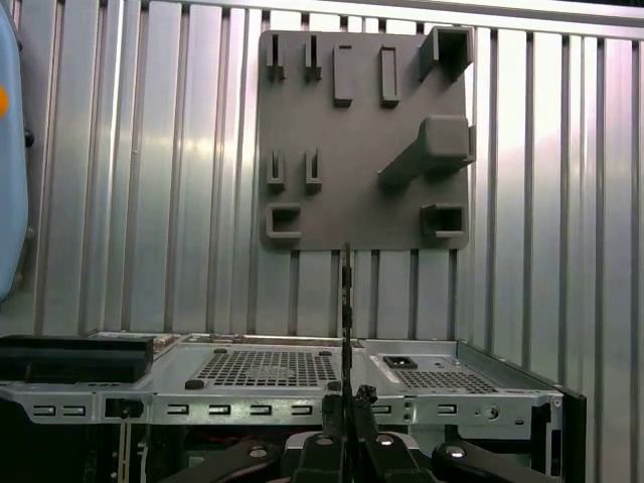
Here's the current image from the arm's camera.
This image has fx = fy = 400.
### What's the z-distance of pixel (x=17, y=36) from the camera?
0.363 meters

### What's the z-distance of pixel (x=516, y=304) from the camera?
0.400 meters

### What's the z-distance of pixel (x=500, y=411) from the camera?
0.226 meters

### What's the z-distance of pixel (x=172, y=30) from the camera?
0.387 meters

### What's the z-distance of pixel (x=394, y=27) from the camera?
0.403 meters

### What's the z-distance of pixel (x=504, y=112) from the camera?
0.409 meters

